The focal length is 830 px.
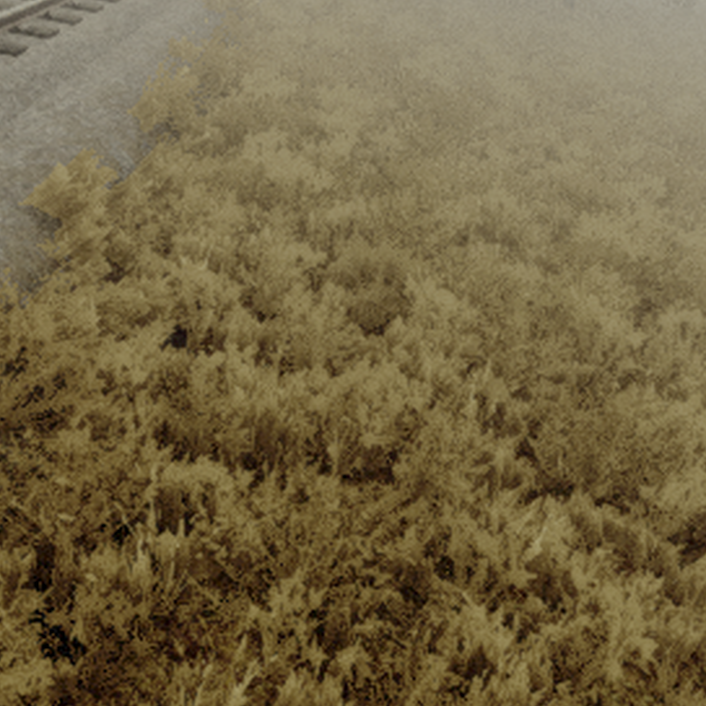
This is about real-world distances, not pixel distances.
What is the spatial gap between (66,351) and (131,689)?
5.02ft

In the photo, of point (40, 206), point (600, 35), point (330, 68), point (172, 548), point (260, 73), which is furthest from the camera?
point (600, 35)

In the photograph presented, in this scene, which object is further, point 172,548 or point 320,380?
point 320,380

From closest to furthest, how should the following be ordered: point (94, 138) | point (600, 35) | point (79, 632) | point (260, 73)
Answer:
point (79, 632)
point (94, 138)
point (260, 73)
point (600, 35)

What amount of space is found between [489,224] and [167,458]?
5.09 metres

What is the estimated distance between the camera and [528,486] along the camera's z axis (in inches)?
195

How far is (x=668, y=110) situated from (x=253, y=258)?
428 inches

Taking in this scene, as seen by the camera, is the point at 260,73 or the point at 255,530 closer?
the point at 255,530

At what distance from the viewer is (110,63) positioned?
9.41m

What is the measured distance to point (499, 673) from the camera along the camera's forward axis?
11.4 ft

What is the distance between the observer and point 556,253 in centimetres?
710

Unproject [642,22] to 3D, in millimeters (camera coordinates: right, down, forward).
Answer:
(8756, -10142, 24544)

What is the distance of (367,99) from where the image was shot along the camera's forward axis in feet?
34.9

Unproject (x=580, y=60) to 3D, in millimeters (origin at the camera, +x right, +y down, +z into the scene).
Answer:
(4592, -5997, 16459)

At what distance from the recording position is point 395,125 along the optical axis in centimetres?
1038

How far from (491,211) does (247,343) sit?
12.4 ft

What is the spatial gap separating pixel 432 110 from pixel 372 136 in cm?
162

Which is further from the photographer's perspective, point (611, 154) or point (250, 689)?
point (611, 154)

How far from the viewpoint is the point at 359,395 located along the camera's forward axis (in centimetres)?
482

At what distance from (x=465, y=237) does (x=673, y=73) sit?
1243cm

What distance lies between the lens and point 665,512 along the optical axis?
5338 millimetres

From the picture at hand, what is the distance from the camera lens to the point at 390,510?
4076mm

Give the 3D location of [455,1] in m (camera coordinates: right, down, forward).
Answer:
(2.77, -9.60, 21.57)
